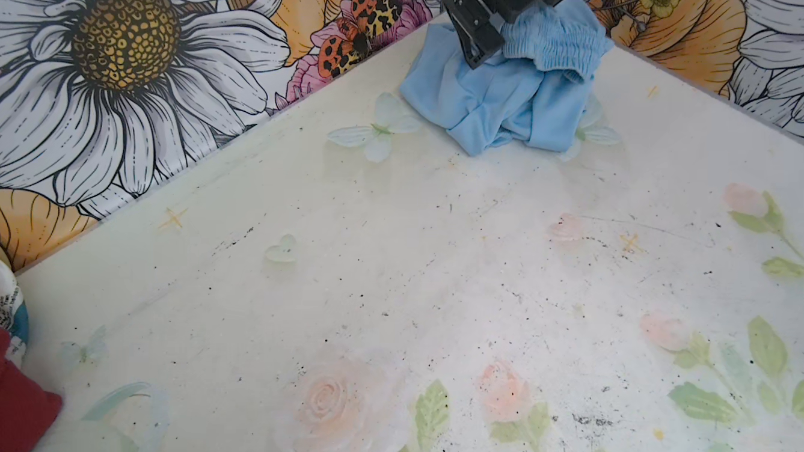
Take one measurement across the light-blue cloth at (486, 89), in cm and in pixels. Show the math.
Physical span ~ 21.3 cm
Opposite edges: (412, 105), (597, 66)
Apparent span = sqrt((597 - 412)**2 + (105 - 66)**2) = 189 px
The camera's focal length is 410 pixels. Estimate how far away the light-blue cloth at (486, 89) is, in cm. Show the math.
Depth = focal length * physical span / apparent span = 410 * 21.3 / 189 = 46.2 cm
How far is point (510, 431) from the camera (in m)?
0.333
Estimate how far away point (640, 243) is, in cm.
41.6
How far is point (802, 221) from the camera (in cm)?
42.2
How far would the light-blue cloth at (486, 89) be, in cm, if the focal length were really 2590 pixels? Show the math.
Depth = focal length * physical span / apparent span = 2590 * 21.3 / 189 = 291.9 cm
